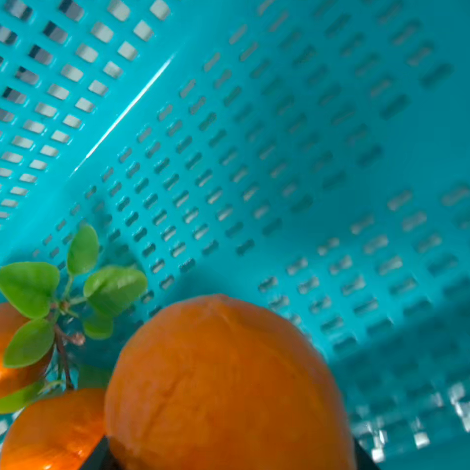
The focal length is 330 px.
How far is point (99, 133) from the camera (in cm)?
19.4
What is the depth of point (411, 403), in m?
0.14
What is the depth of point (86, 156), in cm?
20.2
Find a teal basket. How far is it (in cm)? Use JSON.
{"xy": [369, 135], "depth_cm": 13.7}
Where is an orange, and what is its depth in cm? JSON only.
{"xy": [227, 417], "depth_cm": 6.3}
